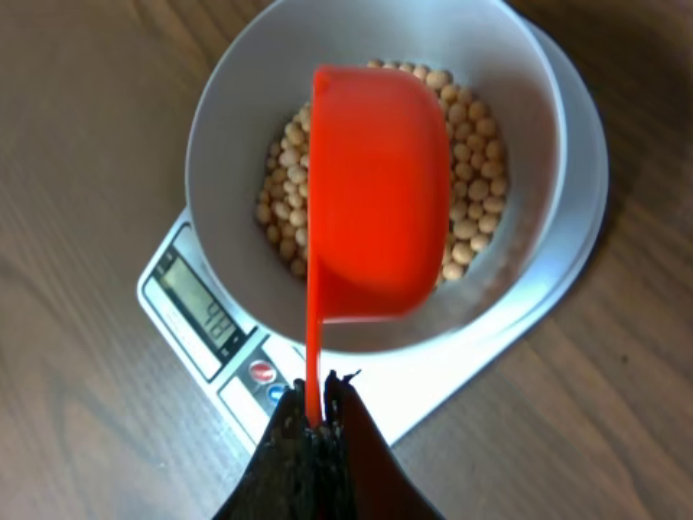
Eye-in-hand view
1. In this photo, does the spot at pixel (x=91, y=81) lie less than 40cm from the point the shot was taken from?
Yes
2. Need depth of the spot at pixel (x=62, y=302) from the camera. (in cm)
That's 29.5cm.
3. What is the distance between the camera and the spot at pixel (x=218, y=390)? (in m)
It's roughly 0.238m from the lens.
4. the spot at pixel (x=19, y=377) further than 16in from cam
No
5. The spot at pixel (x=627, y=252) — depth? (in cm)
19.2cm or so.
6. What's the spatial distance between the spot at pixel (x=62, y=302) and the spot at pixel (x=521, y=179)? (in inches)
~11.3in
